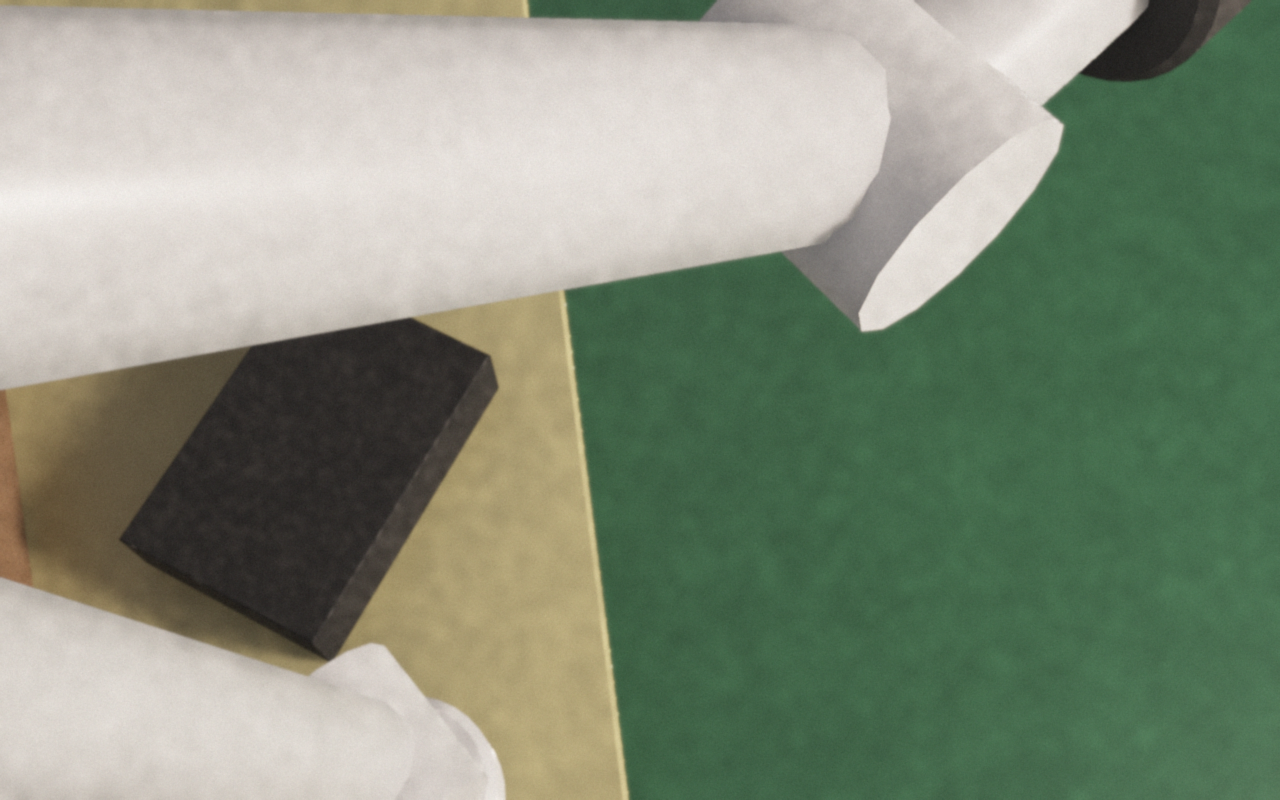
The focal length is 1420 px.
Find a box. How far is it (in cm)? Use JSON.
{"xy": [314, 474], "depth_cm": 58.3}
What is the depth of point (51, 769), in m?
0.250
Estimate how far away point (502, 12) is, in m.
0.717
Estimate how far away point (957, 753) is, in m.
1.172
